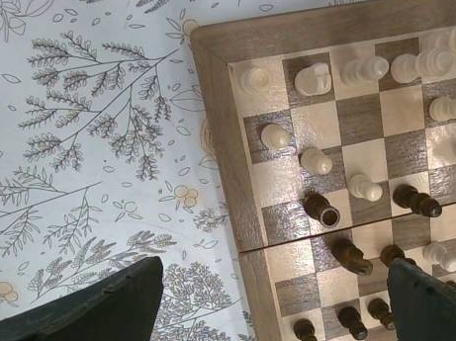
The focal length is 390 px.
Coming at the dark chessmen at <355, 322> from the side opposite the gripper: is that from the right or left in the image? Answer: right
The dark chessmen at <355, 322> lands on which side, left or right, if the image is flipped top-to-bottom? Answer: right
